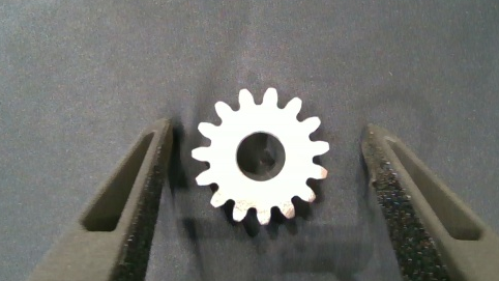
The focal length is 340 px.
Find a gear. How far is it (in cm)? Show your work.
Position in the image: (263, 191)
Opposite edges: (193, 150), (311, 159)
Size in pixels = √((311 - 193)² + (159 - 150)²) = 118 px
True size ≈ 3.8 cm
Distance from the camera = focal length · true size / size in pixels = 340 · 3.8 / 118 = 10.9 cm
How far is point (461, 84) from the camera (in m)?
0.13
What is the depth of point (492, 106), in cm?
12.7
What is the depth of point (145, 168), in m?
0.10
